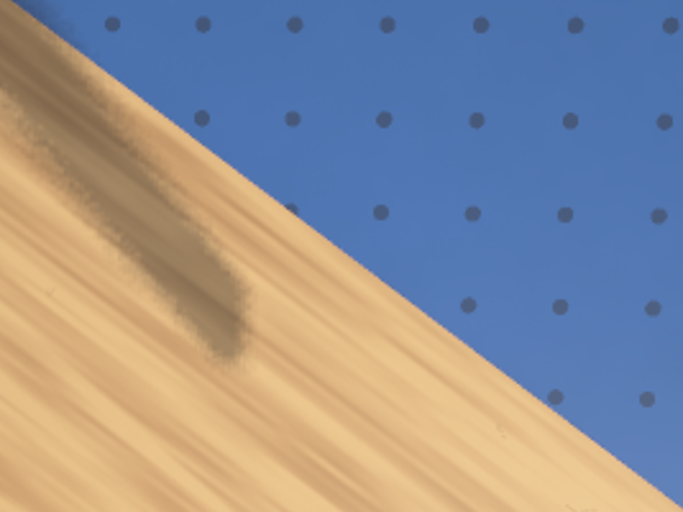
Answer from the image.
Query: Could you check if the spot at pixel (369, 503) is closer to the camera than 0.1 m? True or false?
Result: false
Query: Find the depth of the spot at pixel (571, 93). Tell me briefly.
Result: That's 0.198 m.
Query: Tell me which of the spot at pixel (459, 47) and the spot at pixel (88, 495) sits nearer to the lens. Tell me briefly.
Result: The spot at pixel (88, 495) is closer to the camera.
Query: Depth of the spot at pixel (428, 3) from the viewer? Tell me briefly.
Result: The depth is 0.196 m.
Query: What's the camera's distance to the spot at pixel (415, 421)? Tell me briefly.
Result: The camera is 0.182 m from the spot at pixel (415, 421).
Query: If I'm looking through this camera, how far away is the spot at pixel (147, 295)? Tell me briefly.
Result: Looks like 0.177 m.
